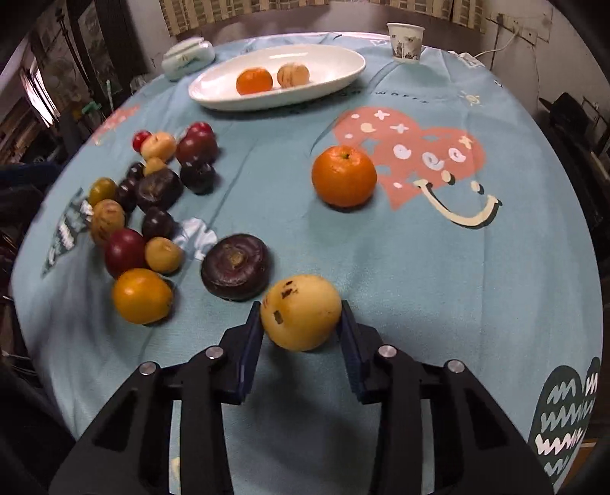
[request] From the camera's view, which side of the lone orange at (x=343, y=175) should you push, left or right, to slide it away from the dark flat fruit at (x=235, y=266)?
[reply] left
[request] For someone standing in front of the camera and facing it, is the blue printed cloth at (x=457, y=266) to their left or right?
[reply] left
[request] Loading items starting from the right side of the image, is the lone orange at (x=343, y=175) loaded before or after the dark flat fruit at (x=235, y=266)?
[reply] before
